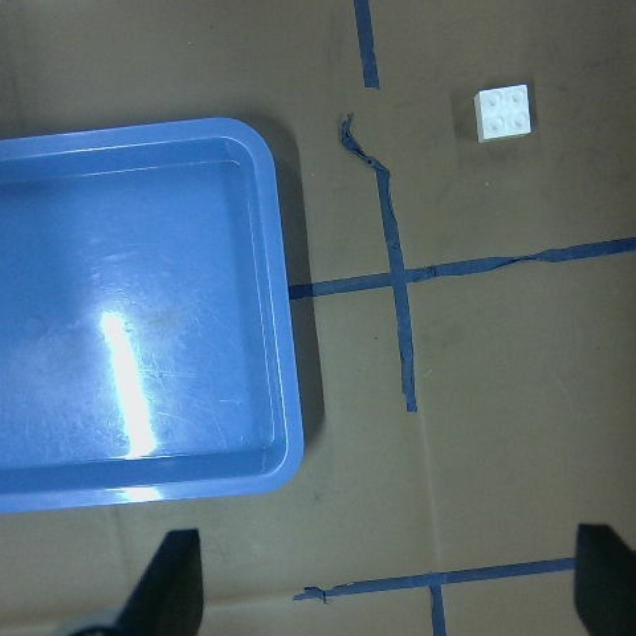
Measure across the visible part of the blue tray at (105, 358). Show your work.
True span ~ 26.2 cm
Edge pixels: (81, 133), (110, 503)
Span in the image = sqrt((110 - 81)**2 + (503 - 133)**2) = 371 px
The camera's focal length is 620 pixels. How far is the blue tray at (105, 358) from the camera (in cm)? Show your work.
Distance from the camera = focal length * true span / span in the image = 620 * 26.2 / 371 = 43.8 cm
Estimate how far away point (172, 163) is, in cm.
44.1
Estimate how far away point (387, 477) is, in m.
0.47
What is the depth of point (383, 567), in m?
0.49
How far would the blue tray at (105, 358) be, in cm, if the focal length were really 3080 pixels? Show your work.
Distance from the camera = focal length * true span / span in the image = 3080 * 26.2 / 371 = 217.5 cm
